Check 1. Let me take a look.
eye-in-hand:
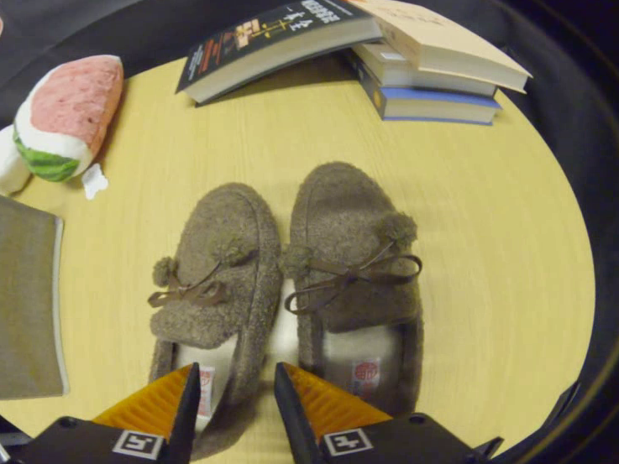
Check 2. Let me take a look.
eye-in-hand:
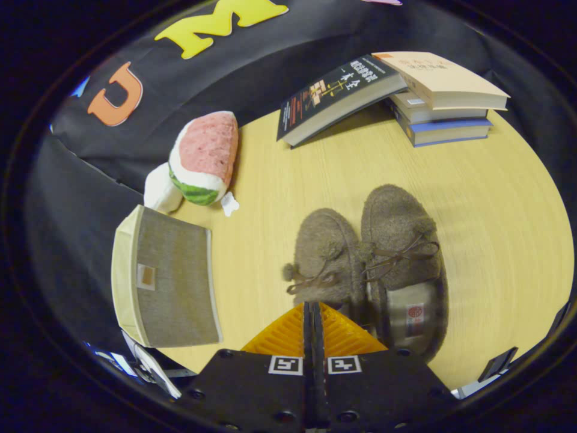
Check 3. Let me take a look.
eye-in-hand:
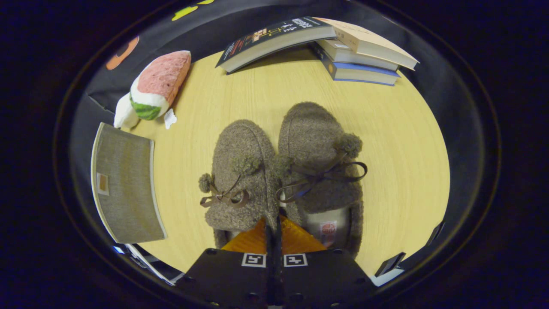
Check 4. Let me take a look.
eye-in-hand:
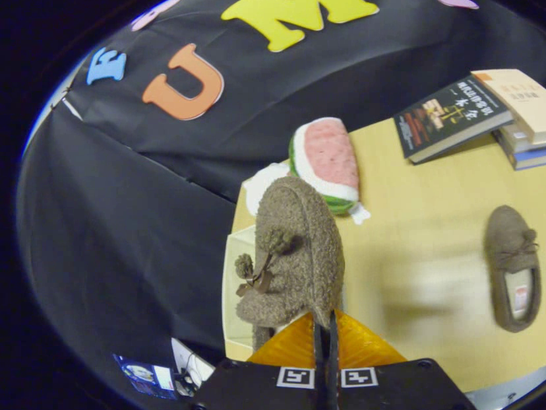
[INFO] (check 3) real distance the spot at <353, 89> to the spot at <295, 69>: 127 mm
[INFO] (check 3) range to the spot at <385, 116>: 177 mm
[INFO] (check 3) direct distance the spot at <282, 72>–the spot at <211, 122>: 181 mm
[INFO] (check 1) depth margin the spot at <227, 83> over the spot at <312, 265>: 117 mm
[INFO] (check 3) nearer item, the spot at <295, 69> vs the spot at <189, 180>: The spot at <189, 180>
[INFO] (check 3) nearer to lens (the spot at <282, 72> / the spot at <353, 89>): The spot at <353, 89>
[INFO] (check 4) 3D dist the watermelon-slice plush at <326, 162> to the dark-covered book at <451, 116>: 298 mm
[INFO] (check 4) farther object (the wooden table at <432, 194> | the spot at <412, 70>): The spot at <412, 70>
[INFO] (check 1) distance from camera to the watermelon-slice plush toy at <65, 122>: 199 mm
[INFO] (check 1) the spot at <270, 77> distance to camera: 321 mm
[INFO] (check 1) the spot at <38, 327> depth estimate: 164 mm
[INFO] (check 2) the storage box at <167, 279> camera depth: 252 mm
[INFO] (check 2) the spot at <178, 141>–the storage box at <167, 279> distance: 334 mm
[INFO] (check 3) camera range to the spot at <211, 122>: 219 mm
